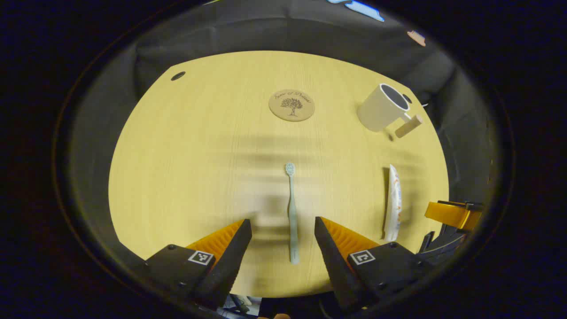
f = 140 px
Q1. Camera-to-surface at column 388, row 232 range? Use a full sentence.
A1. Looking through the camera, the surface at column 388, row 232 is about 167 millimeters away.

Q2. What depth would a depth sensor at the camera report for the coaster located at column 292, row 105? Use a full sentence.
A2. The range from the camera to the coaster located at column 292, row 105 is 242 millimeters.

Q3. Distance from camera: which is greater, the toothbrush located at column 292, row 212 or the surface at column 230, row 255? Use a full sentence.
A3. Ranking the toothbrush located at column 292, row 212 and the surface at column 230, row 255 by depth, the farther comes out as the toothbrush located at column 292, row 212.

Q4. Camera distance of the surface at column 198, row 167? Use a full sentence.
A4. Measured from the camera, the surface at column 198, row 167 is 201 millimeters away.

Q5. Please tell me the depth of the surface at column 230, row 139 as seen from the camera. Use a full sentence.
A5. The estimated depth of the surface at column 230, row 139 from the camera is 216 millimeters.

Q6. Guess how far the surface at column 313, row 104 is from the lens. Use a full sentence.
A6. The distance from the camera to the surface at column 313, row 104 is 248 millimeters.

